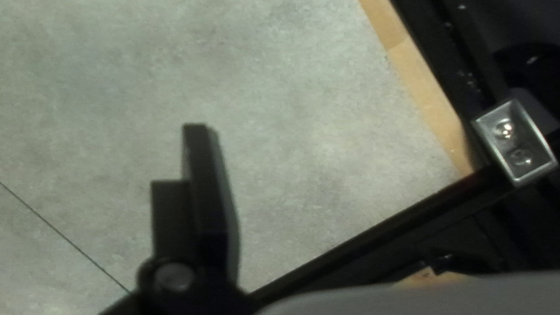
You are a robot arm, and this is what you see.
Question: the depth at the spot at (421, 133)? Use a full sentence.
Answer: The photo places the spot at (421, 133) at a depth of 301 mm.

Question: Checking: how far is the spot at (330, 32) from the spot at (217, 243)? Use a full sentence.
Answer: distance from the spot at (330, 32) to the spot at (217, 243) is roughly 167 mm

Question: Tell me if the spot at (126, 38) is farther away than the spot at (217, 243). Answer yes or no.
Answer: Yes.

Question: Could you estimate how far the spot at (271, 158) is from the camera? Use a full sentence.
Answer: The range from the camera to the spot at (271, 158) is 294 mm.

